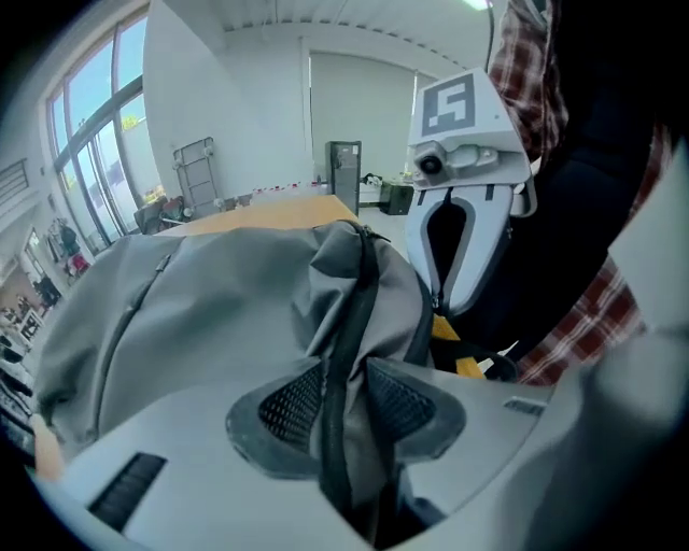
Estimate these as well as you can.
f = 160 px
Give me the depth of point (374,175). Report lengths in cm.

around 259 cm

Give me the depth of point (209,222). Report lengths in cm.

around 49 cm

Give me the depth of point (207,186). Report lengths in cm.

around 182 cm

